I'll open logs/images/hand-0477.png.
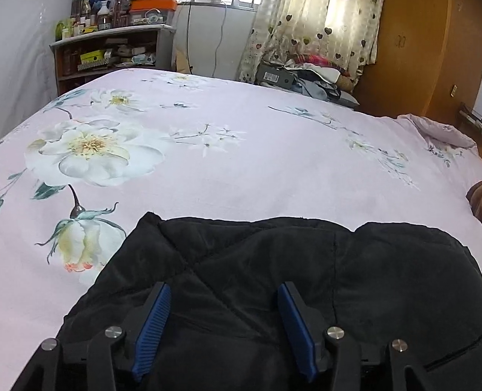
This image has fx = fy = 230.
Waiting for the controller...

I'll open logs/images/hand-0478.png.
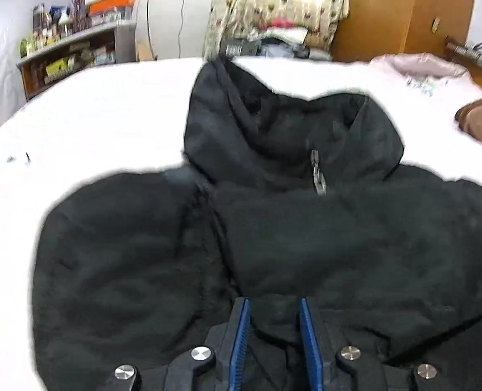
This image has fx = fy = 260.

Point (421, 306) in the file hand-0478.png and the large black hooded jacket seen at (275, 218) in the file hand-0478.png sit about 0.109 meters from each other.
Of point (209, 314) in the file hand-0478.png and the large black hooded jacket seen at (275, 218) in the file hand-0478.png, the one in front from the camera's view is point (209, 314) in the file hand-0478.png.
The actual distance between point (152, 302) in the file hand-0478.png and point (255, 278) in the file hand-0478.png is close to 0.056 meters.
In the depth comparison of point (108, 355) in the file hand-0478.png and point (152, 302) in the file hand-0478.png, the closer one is point (108, 355) in the file hand-0478.png.
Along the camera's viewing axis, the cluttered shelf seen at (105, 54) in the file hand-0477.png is 1.014 meters out.
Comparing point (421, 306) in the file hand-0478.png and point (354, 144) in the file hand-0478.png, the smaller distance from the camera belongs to point (421, 306) in the file hand-0478.png.
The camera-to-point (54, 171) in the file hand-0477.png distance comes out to 0.206 meters.
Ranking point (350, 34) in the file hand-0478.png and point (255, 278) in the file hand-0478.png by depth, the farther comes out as point (350, 34) in the file hand-0478.png.
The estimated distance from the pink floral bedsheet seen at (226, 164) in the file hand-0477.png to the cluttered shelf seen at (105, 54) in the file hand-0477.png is 1.316 meters.
